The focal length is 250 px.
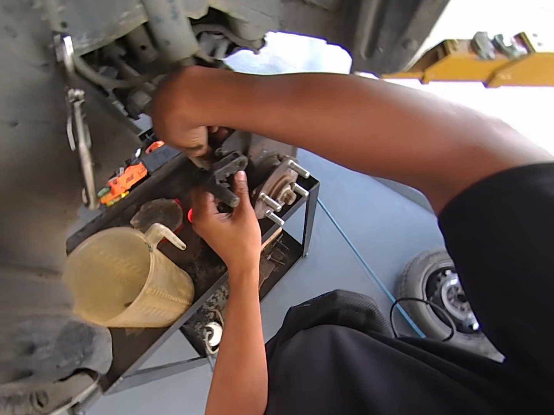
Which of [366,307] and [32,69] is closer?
[32,69]

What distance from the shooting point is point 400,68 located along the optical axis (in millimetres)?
478

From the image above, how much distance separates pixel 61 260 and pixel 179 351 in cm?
108.4

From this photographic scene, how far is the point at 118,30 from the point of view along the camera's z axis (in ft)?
1.199

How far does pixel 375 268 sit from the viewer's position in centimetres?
149.8

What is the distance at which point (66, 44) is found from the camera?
0.281 metres

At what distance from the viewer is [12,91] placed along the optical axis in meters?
0.307

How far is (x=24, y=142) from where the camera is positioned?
0.359m

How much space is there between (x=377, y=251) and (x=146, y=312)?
4.264 feet

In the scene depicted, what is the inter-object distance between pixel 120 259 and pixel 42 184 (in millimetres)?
287

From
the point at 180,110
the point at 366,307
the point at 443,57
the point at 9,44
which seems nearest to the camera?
the point at 180,110

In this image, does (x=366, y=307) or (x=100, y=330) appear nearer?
(x=100, y=330)

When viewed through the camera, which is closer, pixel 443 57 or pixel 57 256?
pixel 57 256

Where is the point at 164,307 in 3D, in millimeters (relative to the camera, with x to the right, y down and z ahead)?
(-259, 230, 562)

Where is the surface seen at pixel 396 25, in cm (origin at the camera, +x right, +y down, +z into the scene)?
(20.6, -31.4, 42.6)

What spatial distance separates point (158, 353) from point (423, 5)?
1.535m

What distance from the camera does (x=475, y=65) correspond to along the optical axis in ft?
2.051

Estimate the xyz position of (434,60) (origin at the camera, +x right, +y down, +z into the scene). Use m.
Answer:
(0.421, -0.393, 0.660)

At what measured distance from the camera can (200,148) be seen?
30.7 cm

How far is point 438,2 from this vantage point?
0.361 metres

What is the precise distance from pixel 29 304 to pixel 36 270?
6.6cm

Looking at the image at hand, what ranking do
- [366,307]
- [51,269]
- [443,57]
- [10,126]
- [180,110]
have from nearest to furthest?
[180,110] → [10,126] → [51,269] → [366,307] → [443,57]

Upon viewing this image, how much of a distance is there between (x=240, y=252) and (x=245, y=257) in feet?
0.033
